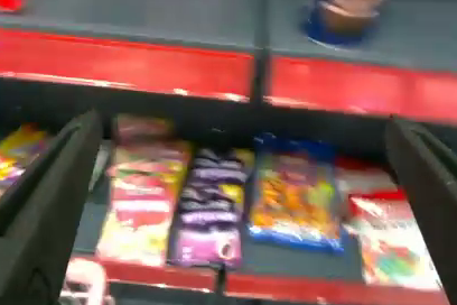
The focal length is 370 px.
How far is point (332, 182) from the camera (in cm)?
71.8
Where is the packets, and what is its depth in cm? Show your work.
Location: (207, 203)
Endpoints: (178, 204), (244, 211)
Size in the image = √((244 - 178)² + (211 - 204)²) = 66 px
Real size ≈ 12.4 cm
Depth = focal length × real size / size in the image = 370 × 12.4 / 66 = 69.5 cm
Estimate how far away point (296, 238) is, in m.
0.632
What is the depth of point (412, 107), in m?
0.309
